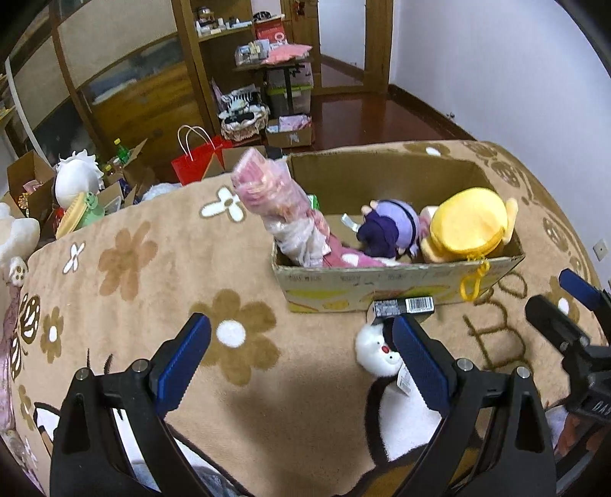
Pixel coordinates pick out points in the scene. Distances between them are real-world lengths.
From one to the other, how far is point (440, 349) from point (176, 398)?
0.335 ft

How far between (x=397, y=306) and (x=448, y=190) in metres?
0.182

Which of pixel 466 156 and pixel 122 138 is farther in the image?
pixel 122 138

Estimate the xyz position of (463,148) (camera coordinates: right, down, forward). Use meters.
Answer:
(0.369, -0.232, 0.413)

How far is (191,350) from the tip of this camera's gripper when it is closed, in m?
0.065

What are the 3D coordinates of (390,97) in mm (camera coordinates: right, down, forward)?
(801, -1396, 1723)

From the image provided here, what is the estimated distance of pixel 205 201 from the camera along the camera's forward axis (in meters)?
0.377

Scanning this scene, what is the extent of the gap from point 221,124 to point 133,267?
1.076m

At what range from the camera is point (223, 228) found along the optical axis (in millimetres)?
340

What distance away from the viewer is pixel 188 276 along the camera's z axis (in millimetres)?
295

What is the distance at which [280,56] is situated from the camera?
0.777m

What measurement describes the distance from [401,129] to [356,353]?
5.272ft

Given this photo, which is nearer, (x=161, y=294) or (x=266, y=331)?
(x=266, y=331)

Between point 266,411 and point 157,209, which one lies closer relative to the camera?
point 266,411

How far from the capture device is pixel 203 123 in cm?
110.5

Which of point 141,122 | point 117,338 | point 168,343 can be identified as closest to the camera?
point 168,343

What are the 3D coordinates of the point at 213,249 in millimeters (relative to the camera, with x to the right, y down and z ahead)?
(-126, -1, 320)

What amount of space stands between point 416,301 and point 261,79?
4.896 feet

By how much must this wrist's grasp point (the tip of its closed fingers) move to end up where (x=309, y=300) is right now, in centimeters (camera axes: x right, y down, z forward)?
(0.7, 1.4, 9.4)

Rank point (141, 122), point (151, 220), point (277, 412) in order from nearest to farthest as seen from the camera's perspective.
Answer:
point (277, 412), point (151, 220), point (141, 122)

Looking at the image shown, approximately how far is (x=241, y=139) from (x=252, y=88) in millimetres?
421

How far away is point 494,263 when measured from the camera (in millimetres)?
157

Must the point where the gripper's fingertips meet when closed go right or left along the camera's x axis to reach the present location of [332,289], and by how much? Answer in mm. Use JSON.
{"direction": "right", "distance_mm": 26}

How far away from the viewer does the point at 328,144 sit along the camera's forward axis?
4.055 ft

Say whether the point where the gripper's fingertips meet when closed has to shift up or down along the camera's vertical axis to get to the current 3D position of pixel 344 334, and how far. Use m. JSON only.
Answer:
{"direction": "down", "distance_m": 0.058}

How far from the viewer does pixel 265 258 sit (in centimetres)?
30.6

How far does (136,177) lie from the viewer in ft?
2.769
